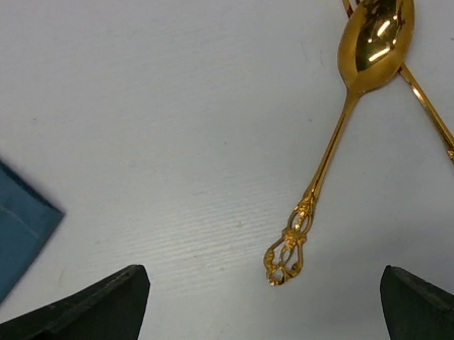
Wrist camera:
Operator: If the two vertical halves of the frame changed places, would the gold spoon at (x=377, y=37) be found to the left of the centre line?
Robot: yes
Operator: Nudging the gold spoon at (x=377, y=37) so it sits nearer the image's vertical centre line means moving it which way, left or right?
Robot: left
